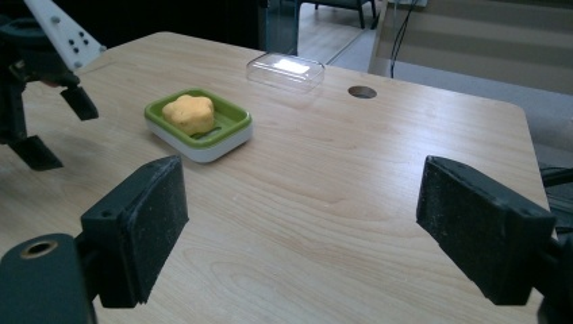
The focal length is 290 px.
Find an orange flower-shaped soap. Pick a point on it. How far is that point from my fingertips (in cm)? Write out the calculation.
Where the fingertips would meet: at (309, 178), depth ≈ 11.2 cm
Orange flower-shaped soap: at (189, 111), depth ≈ 36.0 cm
Ahead = object depth - fingertip depth = 36.0 - 11.2 = 24.8 cm
Right of the fingertips ≈ -12.7 cm
Down from the fingertips ≈ -6.8 cm
Distance = sqrt(ahead^2 + right^2 + down^2) = sqrt(24.8^2 + (-12.7)^2 + (-6.8)^2) = 28.7 cm
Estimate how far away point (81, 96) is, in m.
0.34
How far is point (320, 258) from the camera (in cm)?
26.0
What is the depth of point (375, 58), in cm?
152.8
